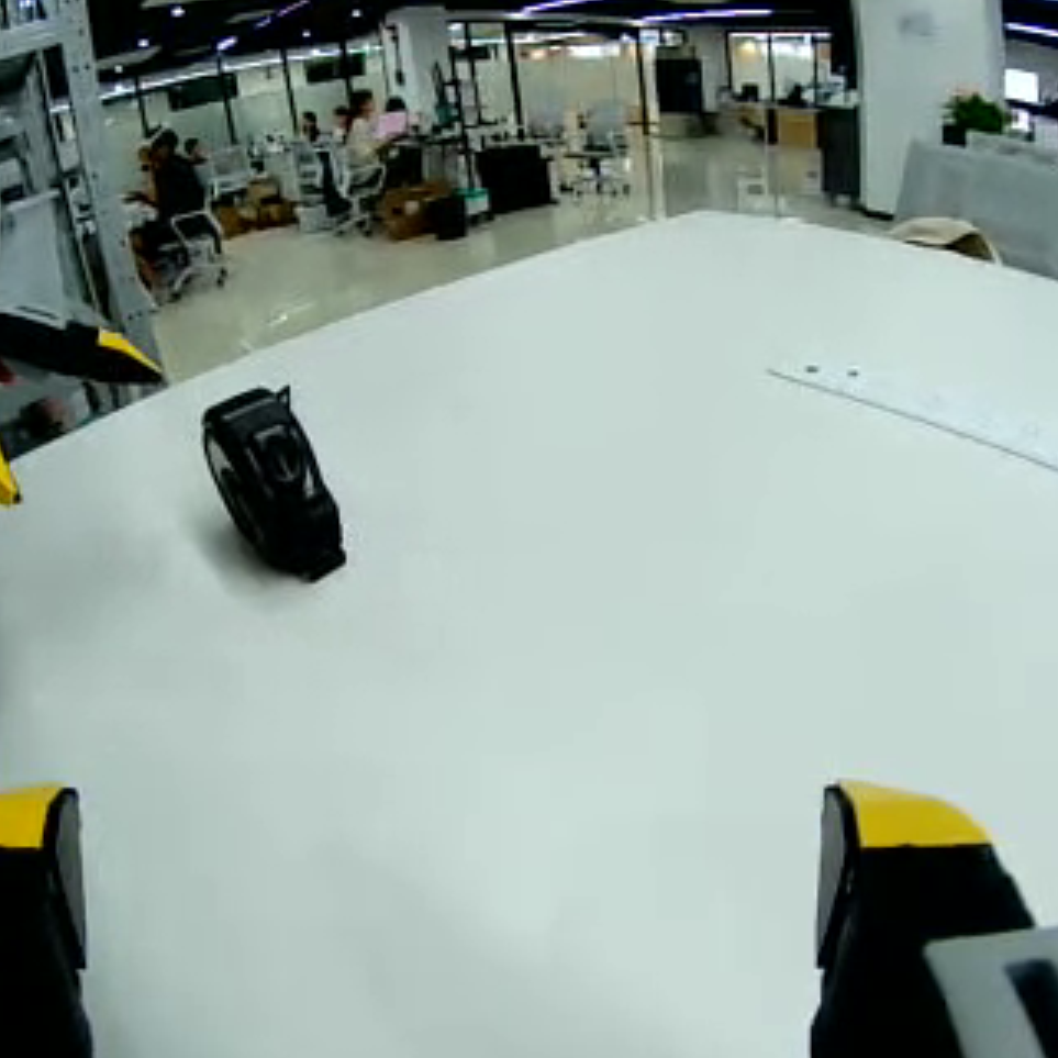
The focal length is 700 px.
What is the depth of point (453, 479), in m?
0.430
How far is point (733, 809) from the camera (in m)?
0.210
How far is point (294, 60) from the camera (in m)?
5.658
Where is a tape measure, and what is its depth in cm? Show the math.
Location: (268, 479)
Opposite edges: (233, 396), (311, 577)
Span in pixels = √((311 - 233)² + (577 - 396)²) = 197 px
True span ≈ 10.5 cm
Distance from the camera = focal length · true span / span in pixels = 700 · 10.5 / 197 = 37.3 cm
